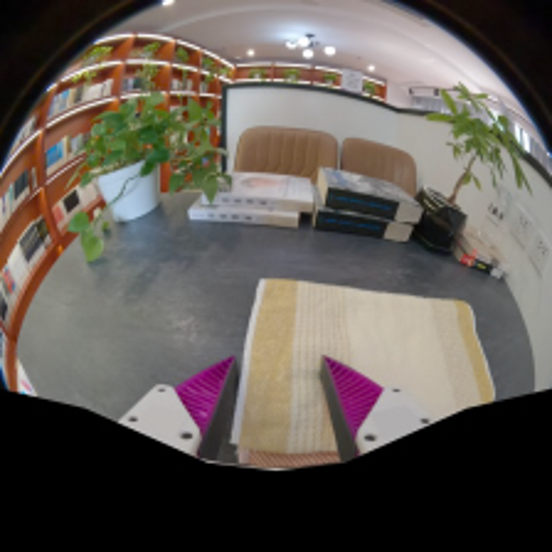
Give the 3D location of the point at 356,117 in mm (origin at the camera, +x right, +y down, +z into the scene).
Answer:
(512, -1018, 1030)

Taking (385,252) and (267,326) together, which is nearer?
(267,326)

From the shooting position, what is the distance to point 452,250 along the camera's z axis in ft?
1.224

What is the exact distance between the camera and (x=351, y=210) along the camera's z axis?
35.7 cm

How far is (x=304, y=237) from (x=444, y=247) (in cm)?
31.8

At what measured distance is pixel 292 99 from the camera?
100.4cm

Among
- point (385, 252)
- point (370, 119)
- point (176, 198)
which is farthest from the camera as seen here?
point (370, 119)

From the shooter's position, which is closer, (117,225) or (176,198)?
(117,225)

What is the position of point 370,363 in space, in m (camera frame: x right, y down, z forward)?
(0.094, 0.088, 0.187)

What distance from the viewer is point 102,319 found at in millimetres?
212

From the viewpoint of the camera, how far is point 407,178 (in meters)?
0.832

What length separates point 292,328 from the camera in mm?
216

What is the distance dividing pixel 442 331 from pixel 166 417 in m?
0.298

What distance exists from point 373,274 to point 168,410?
31.0 cm

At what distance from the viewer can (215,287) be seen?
0.271 metres

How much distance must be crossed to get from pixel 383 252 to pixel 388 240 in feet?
0.175

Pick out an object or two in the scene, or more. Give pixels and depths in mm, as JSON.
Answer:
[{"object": "grey floor", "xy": [149, 309], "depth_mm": 236}, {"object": "white pot", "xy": [129, 188], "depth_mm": 346}]

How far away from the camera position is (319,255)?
0.332 meters
